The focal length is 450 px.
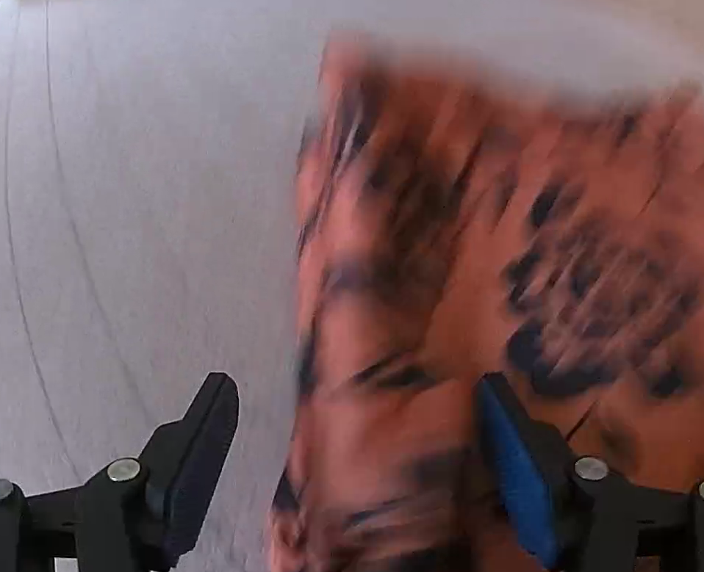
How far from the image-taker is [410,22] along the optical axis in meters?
0.33

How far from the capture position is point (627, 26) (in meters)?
0.42

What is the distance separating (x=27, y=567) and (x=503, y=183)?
0.20m

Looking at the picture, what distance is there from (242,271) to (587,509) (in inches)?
6.46

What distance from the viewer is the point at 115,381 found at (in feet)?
0.54

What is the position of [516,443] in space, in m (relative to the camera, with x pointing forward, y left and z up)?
(0.092, -0.037, -0.036)

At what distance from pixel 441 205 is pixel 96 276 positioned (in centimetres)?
15.8

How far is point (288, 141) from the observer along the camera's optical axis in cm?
23.9

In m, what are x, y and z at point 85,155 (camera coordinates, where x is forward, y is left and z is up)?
(0.227, 0.158, 0.076)

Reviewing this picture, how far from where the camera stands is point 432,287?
0.15 meters

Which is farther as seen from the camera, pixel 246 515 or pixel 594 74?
pixel 594 74

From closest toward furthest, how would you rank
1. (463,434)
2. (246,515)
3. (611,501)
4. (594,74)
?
(611,501) < (463,434) < (246,515) < (594,74)

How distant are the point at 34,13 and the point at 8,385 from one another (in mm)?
419

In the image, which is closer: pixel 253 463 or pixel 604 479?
pixel 604 479

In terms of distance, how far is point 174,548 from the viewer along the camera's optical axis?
68mm

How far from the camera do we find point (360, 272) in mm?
144

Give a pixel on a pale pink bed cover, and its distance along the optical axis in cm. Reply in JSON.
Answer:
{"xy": [59, 216], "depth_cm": 20.4}

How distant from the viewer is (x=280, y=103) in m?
0.26
